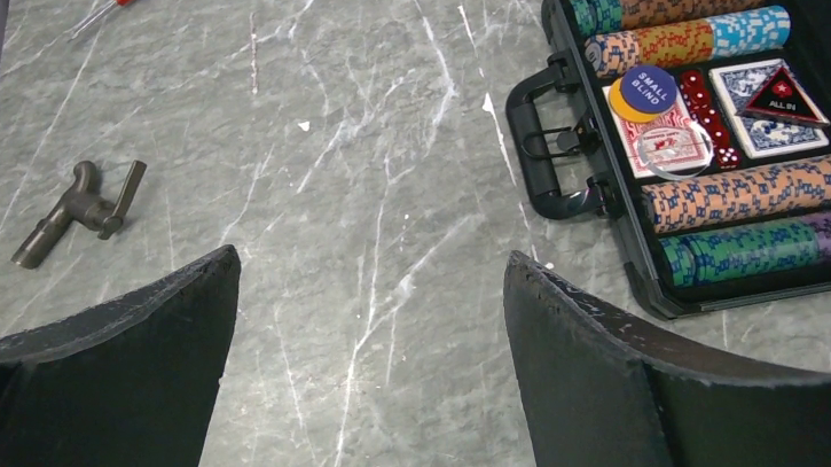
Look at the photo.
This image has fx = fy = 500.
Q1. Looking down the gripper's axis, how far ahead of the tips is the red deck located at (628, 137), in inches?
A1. 9.1

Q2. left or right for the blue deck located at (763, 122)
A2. right

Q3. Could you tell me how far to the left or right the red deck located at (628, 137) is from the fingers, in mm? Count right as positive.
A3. 208

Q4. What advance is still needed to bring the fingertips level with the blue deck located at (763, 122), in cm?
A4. 24.0

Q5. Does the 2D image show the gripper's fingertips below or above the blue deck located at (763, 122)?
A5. below

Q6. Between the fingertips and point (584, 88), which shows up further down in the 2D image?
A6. the fingertips

